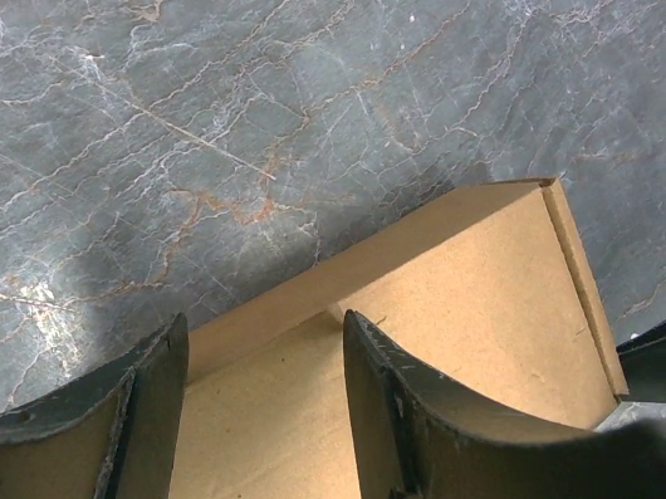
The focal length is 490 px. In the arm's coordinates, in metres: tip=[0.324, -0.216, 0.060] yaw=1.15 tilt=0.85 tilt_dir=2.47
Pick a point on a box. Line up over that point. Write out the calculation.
Box: at (480, 283)
Going straight down, the gripper lands at: (252, 319)
Gap right in the picture ≈ 0.075 m
Gap up in the picture ≈ 0.011 m
Picture right, in the arm's axes = (cos(yaw), sin(yaw)) = (cos(1.15), sin(1.15)) = (0.408, 0.913)
Picture up, in the arm's axes = (-sin(yaw), cos(yaw)) = (-0.913, 0.408)
Move = gap right × picture right + gap up × picture up = 0.075 × (0.408, 0.913) + 0.011 × (-0.913, 0.408) = (0.021, 0.073) m
New position = tip + move = (0.324, -0.216) + (0.021, 0.073) = (0.345, -0.143) m
Length of the move = √(0.021² + 0.073²) = 0.076 m
Lined up to begin with (within 0.02 m)? 0.076 ≥ 0.02, so no
